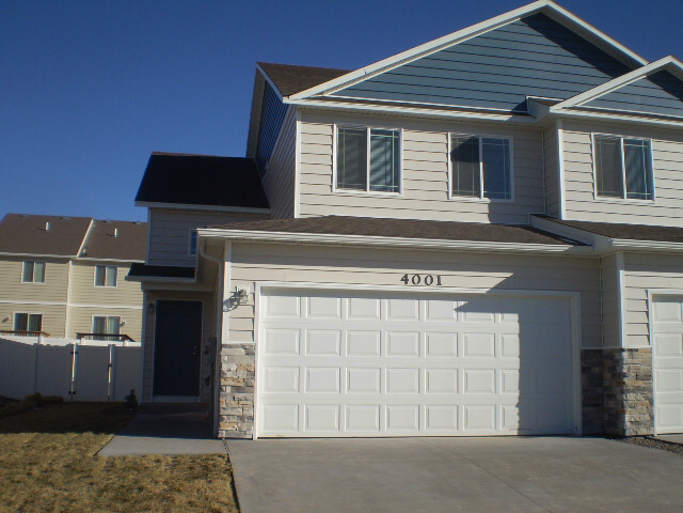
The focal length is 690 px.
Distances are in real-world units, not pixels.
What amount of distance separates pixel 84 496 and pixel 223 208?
36.2ft

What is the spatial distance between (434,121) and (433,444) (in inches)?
247

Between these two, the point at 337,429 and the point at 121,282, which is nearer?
the point at 337,429

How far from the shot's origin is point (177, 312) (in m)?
17.1

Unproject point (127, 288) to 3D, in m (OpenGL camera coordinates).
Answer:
(-10.35, -1.52, -33.44)

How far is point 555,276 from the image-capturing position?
11320 millimetres

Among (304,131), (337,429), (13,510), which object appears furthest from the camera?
(304,131)

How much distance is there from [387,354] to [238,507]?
4.60 meters

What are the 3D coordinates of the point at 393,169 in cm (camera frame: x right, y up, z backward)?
(97, 164, -1301)

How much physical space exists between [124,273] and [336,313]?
995 inches

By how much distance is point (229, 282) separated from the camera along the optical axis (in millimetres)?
10250

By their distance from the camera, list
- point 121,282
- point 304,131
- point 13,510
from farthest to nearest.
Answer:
point 121,282 > point 304,131 > point 13,510

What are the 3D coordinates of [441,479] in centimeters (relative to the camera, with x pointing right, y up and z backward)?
(111, -249, -772)

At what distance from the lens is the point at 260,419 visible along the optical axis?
10.1 m

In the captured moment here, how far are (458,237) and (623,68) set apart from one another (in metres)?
6.60

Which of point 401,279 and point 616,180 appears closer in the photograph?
point 401,279

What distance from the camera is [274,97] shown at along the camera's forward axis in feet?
54.4

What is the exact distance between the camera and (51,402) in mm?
16391

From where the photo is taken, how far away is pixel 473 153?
13367 millimetres

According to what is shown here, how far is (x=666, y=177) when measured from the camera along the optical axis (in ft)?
44.2

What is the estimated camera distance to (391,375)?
1062 cm

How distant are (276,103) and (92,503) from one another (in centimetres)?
1143

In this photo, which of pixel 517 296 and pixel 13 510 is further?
pixel 517 296
